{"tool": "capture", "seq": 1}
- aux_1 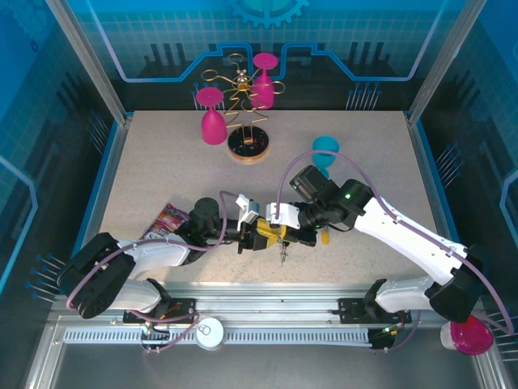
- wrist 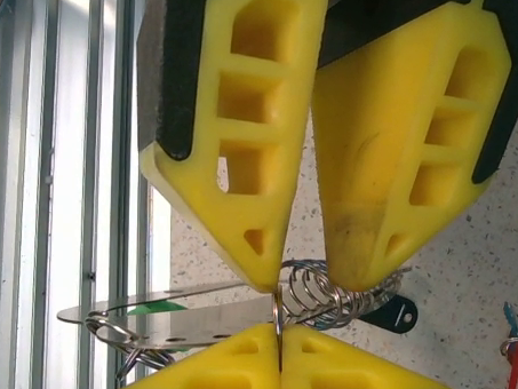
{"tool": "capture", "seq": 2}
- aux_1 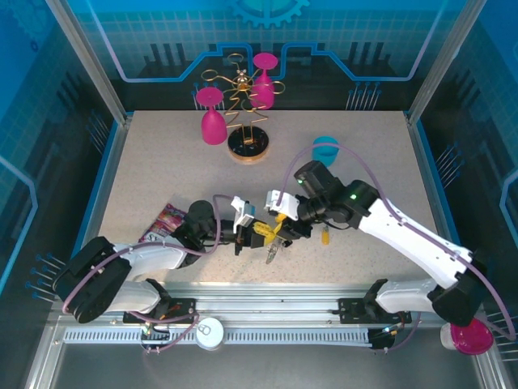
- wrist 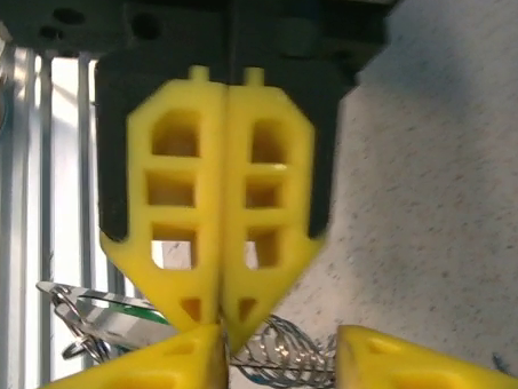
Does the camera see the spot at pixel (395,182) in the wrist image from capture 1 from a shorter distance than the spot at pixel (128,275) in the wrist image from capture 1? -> Yep.
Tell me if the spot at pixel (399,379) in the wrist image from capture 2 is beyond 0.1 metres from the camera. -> Nope.
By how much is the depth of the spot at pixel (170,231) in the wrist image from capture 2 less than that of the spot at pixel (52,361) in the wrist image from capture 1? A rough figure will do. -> 0.18 metres.
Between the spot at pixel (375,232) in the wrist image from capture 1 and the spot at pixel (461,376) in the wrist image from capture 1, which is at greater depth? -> The spot at pixel (461,376) in the wrist image from capture 1.
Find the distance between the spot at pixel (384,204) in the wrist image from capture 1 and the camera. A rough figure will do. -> 0.09 metres.
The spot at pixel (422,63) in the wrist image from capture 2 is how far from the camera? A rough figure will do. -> 0.33 metres.
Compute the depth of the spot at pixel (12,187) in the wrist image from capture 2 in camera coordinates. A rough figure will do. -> 0.33 metres.
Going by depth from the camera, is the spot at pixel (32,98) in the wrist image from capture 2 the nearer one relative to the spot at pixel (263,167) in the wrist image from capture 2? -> Nope.
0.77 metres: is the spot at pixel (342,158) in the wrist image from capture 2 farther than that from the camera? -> Nope.
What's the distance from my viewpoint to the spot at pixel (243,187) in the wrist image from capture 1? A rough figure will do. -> 0.09 metres.
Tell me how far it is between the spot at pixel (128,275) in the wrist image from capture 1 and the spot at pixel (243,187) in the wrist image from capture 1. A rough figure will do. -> 0.22 metres.
